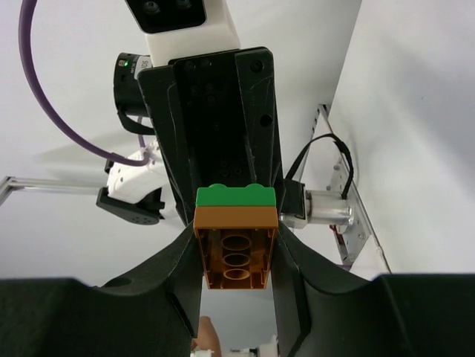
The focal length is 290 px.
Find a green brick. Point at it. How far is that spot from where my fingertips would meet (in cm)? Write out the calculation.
Where the fingertips would meet: pixel (237, 224), depth ~ 14.9 cm
Green brick: pixel (254, 195), depth ~ 11.7 cm
Ahead = object depth - fingertip depth = 11.7 - 14.9 = -3.2 cm
Right of the fingertips ~ 0.8 cm
Down from the fingertips ~ -1.6 cm
Distance = sqrt(ahead**2 + right**2 + down**2) = sqrt((-3.2)**2 + 0.8**2 + (-1.6)**2) = 3.7 cm
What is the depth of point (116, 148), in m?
0.878
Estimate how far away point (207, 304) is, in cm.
153.8
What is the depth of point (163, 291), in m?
0.062
